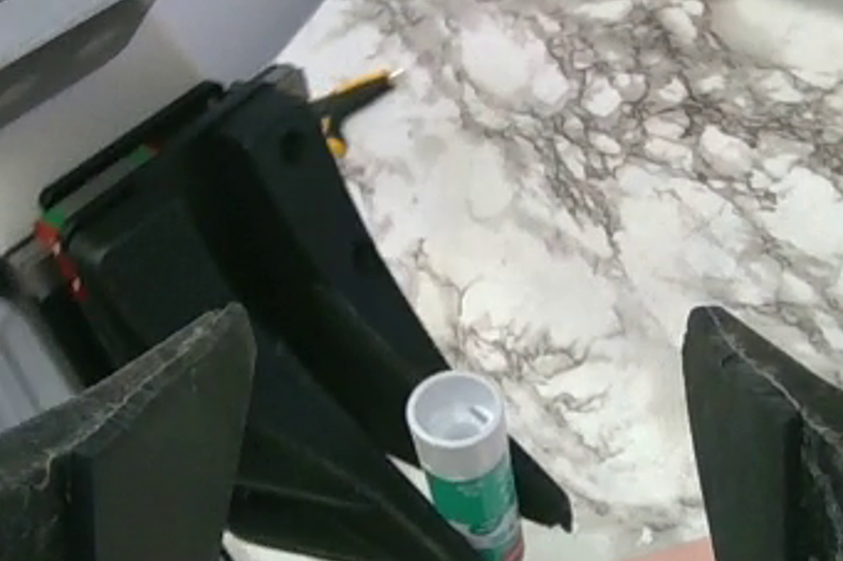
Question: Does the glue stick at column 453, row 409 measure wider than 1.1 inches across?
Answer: No

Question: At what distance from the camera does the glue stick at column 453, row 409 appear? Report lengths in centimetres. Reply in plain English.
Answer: The camera sees the glue stick at column 453, row 409 at a depth of 20.4 centimetres.

